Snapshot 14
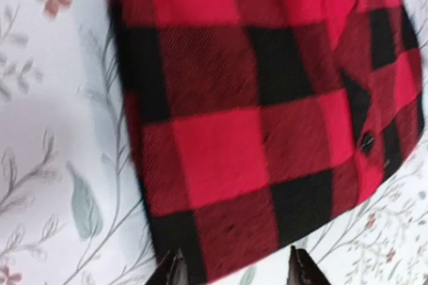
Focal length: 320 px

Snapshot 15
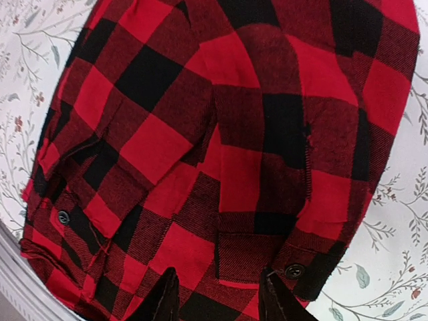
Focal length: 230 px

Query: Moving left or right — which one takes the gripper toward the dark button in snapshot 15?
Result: right
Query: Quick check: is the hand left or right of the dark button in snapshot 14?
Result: left
